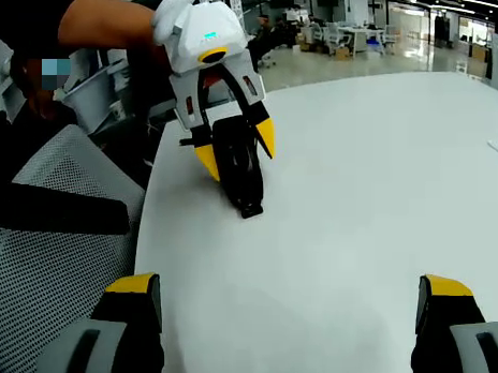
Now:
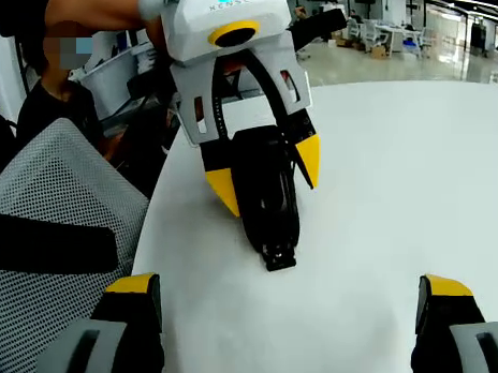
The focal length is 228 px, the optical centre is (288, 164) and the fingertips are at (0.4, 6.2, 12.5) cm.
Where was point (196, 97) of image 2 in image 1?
[188, 96]
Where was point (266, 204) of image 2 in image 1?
[237, 161]
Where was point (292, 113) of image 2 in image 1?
[252, 104]
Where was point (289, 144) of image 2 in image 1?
[252, 127]
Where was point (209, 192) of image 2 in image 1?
[196, 171]
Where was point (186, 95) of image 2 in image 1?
[180, 96]
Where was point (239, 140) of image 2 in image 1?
[217, 126]
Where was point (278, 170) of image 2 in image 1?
[245, 144]
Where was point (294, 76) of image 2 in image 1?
[252, 79]
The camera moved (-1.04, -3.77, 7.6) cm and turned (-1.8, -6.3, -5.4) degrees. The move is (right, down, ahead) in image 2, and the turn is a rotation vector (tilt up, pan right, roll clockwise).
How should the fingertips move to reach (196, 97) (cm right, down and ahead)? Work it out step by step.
In image 1: (188, 96)
Lens distortion: too large to triangulate
Estimated depth ≈ 15.2 cm
Right of the camera ≈ -6.7 cm
Down from the camera ≈ -5.0 cm
From the fingertips = (right, down, depth) − fingertips = (-6.7, -5.0, 15.2) − (0.4, 6.2, 12.5) = (-7.1, -11.2, 2.7) cm
Would closing now pinch that exact spot? no
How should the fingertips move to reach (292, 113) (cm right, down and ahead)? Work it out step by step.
In image 1: (252, 104)
Lens distortion: too large to triangulate
Estimated depth ≈ 17.2 cm
Right of the camera ≈ 0.3 cm
Down from the camera ≈ -4.0 cm
From the fingertips = (right, down, depth) − fingertips = (0.3, -4.0, 17.2) − (0.4, 6.2, 12.5) = (-0.1, -10.2, 4.7) cm
Would closing now pinch that exact spot? no
